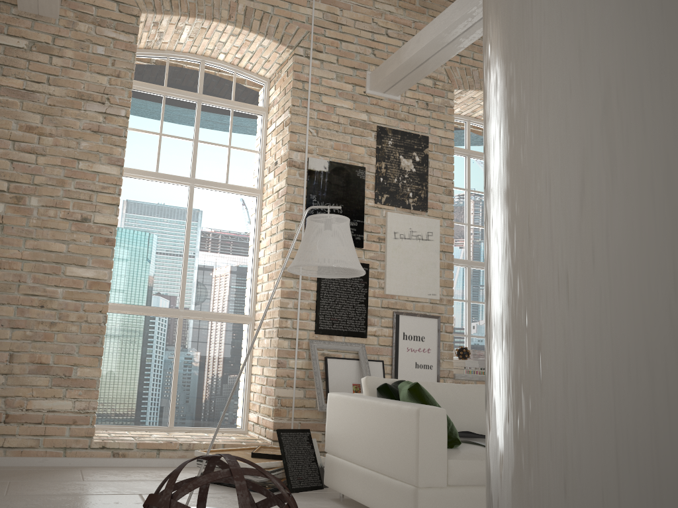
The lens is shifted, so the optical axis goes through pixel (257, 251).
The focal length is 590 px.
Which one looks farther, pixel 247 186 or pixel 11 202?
pixel 247 186

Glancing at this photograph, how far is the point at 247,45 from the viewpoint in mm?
5630

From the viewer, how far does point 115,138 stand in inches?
191

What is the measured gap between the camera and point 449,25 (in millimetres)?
4574

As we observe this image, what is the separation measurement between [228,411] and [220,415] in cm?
8

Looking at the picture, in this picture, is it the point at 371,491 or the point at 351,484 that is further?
the point at 351,484

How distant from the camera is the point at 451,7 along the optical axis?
458 centimetres

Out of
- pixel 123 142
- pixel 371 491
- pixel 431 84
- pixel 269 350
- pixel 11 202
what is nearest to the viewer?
pixel 371 491

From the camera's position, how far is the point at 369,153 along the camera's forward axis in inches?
222

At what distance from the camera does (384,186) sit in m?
5.61

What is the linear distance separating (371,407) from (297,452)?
931 mm

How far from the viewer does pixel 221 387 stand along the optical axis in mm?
5519

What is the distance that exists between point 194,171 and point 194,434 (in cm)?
245

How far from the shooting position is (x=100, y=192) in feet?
15.5

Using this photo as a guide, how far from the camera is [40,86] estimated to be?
4703mm

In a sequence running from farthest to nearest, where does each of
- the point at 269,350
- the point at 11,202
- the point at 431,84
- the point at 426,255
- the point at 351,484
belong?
the point at 431,84, the point at 426,255, the point at 269,350, the point at 11,202, the point at 351,484

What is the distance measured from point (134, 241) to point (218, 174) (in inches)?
42.1

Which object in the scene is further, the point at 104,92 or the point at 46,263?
the point at 104,92

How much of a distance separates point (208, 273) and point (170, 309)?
501mm

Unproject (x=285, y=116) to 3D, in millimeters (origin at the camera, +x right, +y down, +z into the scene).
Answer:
(263, -1265, 5531)

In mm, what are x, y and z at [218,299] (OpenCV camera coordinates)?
(-371, 469, 5640)

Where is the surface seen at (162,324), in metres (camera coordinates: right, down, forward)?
(-0.87, 0.68, 5.43)

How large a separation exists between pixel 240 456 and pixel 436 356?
2.26m
